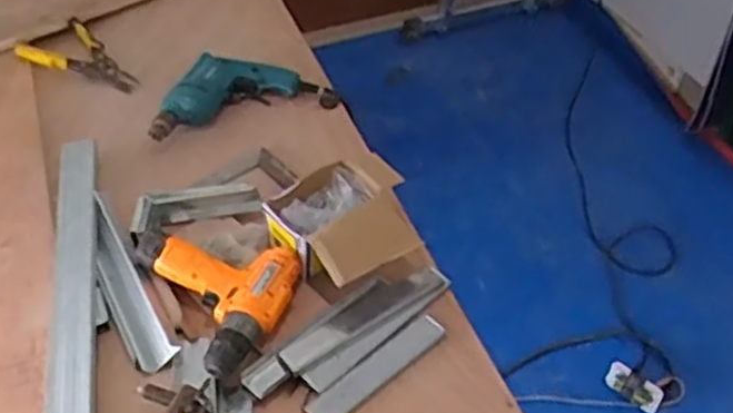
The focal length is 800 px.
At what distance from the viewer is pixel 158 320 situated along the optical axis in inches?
37.53

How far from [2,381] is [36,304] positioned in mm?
111

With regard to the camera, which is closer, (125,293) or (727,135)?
(125,293)

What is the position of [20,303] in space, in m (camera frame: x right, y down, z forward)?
(-0.437, 0.122, 0.984)

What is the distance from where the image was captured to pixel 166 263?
98.8 cm

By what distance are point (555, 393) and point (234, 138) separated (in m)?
0.905

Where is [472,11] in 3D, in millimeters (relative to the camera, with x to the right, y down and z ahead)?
(352, -655, 2755)

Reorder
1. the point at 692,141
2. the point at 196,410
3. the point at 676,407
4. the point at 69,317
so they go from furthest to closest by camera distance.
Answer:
1. the point at 692,141
2. the point at 676,407
3. the point at 69,317
4. the point at 196,410

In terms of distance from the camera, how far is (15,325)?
0.961 metres

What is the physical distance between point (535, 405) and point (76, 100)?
1098mm

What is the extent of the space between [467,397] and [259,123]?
1.902 ft

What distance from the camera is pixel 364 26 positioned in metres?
2.771

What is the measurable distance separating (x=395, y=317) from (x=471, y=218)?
1.138 metres

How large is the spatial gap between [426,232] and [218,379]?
128.3 cm

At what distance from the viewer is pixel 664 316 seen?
1.840 m

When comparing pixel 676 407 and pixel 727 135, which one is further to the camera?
pixel 727 135

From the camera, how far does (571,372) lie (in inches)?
68.63

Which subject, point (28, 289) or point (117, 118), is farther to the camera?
point (117, 118)

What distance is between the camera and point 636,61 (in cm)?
246.4

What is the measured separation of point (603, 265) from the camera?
1937mm

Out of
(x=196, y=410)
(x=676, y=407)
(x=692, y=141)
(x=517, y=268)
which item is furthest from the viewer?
(x=692, y=141)

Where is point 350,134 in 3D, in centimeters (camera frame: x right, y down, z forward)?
(-2.5, -10.9, 121.5)

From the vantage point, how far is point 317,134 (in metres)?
1.237
